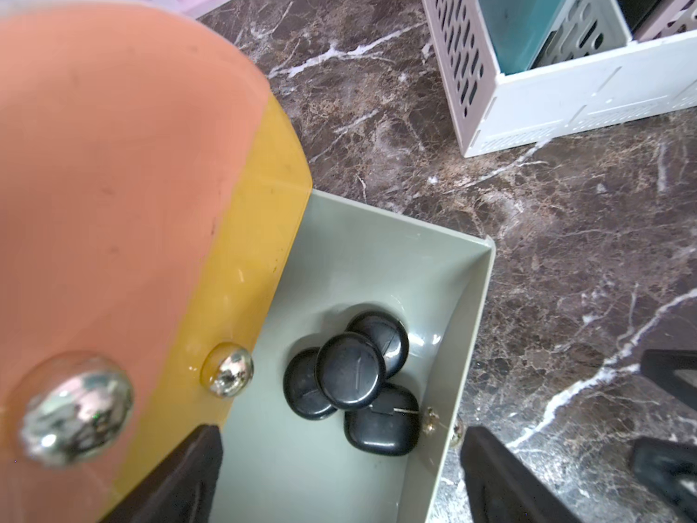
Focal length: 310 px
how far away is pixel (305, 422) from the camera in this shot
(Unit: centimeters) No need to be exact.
Estimated at 26 centimeters.
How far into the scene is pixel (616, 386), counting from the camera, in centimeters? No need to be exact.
It's roughly 25 centimeters from the lens.
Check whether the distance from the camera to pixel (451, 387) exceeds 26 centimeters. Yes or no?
no
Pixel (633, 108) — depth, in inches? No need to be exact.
Pixel (633, 108) sits about 10 inches away.
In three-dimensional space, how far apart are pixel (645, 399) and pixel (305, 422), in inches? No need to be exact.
That's roughly 10 inches.
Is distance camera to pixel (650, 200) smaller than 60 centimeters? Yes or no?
yes
